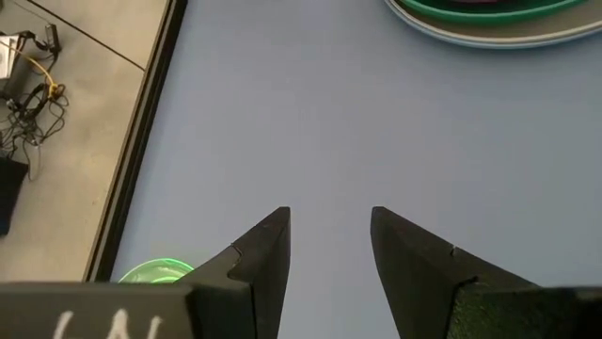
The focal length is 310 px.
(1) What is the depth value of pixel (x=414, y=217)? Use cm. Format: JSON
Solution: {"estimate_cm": 24.8}
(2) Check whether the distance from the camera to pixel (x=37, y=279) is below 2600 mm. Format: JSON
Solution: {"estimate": true}
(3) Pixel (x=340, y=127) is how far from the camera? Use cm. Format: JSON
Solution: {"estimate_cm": 29.6}
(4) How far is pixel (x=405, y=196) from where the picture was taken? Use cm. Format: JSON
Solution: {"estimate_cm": 25.6}
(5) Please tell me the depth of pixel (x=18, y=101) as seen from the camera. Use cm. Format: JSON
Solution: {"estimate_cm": 210.1}
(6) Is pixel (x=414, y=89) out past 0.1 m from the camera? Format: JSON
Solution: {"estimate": true}
